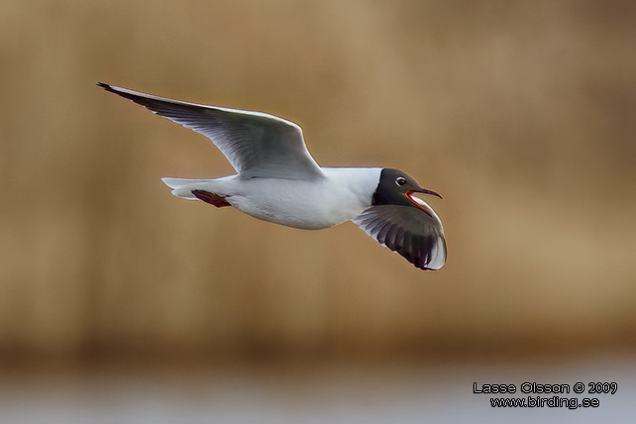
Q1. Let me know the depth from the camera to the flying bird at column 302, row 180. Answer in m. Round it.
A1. I'd estimate 1.4 metres.

